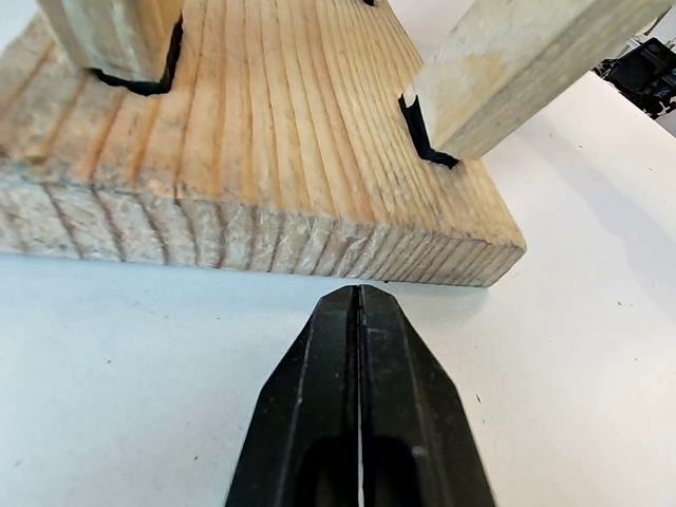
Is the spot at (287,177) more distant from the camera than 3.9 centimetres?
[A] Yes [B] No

[A]

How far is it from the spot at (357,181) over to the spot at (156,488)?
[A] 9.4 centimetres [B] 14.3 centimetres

[A]

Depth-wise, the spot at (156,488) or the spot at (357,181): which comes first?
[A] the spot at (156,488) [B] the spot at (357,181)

[A]

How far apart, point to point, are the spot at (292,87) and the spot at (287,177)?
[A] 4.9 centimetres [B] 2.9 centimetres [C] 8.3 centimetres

[A]

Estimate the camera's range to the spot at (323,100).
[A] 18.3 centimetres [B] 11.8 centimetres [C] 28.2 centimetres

[B]

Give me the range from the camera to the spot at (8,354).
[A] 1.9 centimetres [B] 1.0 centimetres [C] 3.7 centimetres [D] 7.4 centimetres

[D]

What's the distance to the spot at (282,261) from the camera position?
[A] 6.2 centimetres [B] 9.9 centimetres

[B]

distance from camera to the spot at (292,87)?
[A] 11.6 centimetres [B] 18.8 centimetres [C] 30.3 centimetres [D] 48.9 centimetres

[A]

